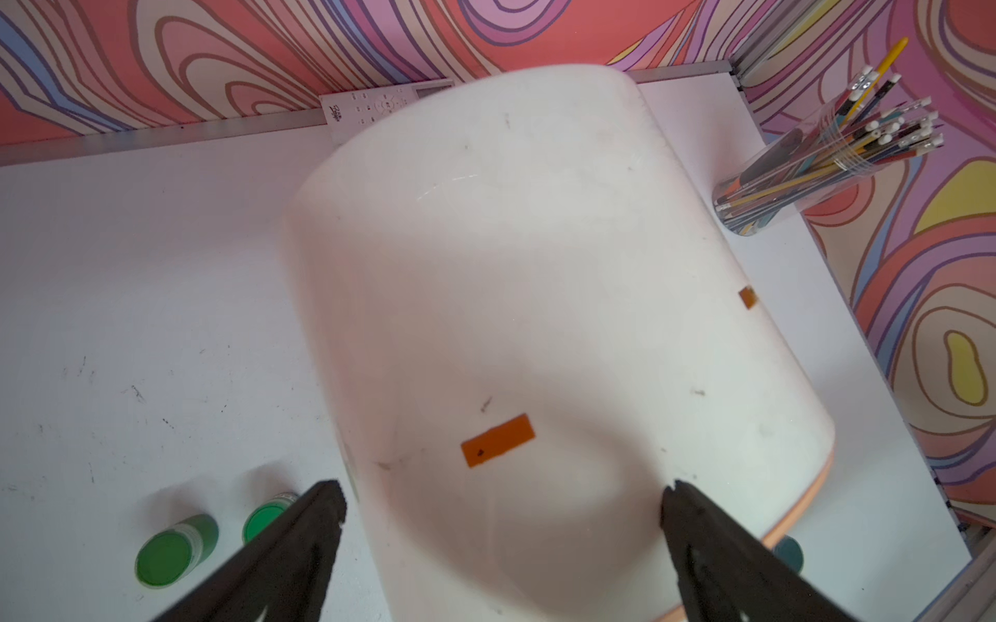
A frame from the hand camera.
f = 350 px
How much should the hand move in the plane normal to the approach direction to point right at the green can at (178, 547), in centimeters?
Shift 22 centimeters to the left and 16 centimeters down.

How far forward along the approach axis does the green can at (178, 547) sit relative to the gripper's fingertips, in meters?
Approximately 0.08 meters.

